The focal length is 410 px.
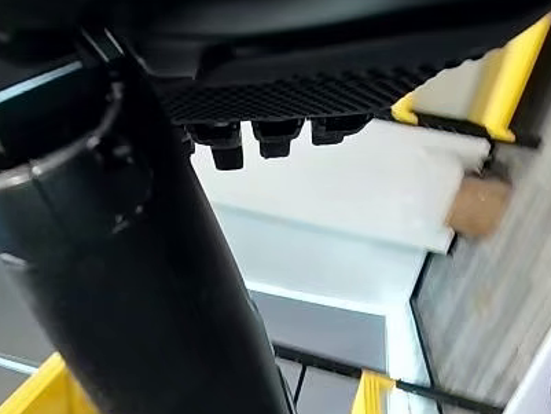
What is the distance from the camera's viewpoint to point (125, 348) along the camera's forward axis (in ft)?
0.191

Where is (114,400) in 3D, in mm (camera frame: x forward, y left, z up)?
(61, 26, -31)

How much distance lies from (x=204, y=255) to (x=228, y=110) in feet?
0.096

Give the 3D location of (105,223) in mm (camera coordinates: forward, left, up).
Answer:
(53, 22, -2)

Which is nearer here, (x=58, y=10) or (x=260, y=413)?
(x=58, y=10)

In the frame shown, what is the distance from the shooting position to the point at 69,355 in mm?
59

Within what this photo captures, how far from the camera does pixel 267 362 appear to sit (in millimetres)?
71

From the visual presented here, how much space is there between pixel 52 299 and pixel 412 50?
0.060m

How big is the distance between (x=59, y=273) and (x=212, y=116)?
0.132 ft

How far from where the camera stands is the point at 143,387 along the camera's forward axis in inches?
2.39

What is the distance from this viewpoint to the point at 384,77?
0.226 feet

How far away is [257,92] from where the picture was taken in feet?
0.233

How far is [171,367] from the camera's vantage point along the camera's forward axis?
0.061 metres

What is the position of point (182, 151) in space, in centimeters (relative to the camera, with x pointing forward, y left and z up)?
(6.1, 1.4, 0.8)

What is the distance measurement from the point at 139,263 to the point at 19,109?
0.024 m

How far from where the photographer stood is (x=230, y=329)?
64 millimetres

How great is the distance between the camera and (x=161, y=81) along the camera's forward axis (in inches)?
2.47

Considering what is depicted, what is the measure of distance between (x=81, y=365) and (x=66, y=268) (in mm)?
17
